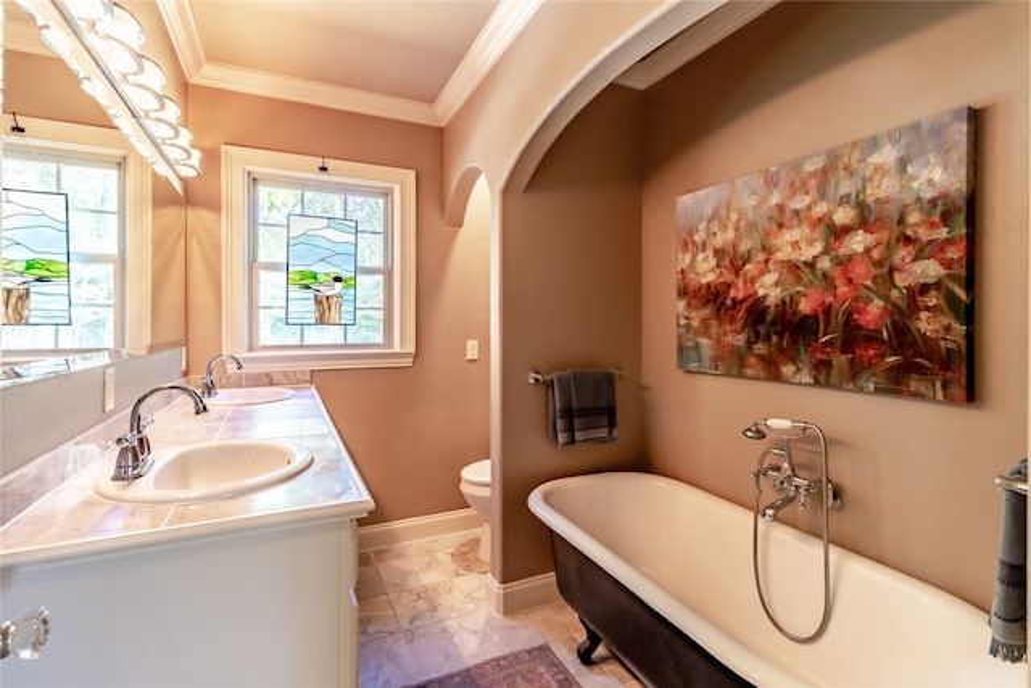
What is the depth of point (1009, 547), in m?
0.809
